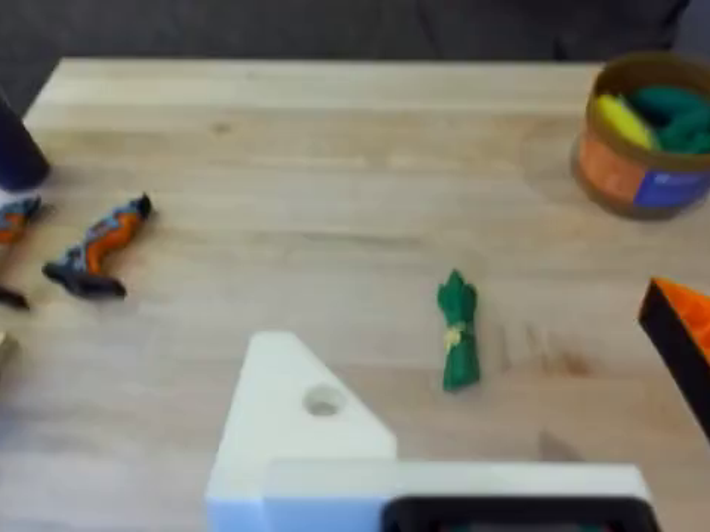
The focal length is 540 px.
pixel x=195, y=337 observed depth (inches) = 19.0
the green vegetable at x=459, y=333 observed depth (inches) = 16.9
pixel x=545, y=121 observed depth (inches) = 23.1
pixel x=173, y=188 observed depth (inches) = 23.0
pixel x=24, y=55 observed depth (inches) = 97.2
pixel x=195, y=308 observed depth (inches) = 19.6
